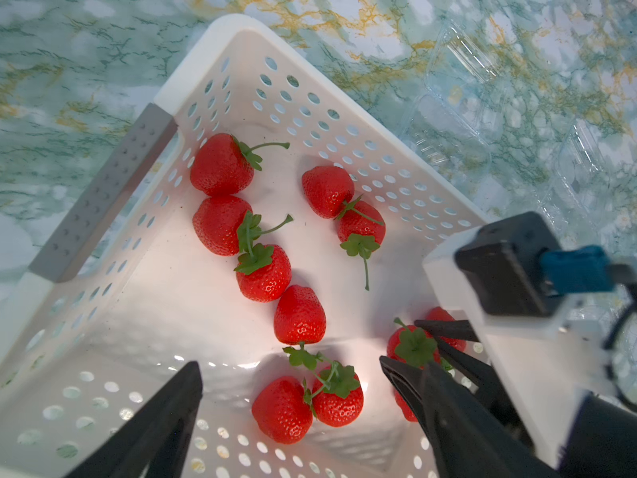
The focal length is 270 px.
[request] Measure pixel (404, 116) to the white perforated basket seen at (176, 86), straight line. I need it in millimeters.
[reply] Approximately 219 mm.
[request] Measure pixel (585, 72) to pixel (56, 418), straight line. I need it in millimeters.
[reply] Approximately 644 mm.
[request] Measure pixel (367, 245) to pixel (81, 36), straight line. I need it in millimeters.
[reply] Approximately 248 mm.
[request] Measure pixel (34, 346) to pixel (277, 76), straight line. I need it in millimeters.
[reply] Approximately 175 mm.
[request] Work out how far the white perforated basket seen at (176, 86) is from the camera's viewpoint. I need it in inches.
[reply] 5 in or so.
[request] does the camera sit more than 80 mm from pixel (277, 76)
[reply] yep
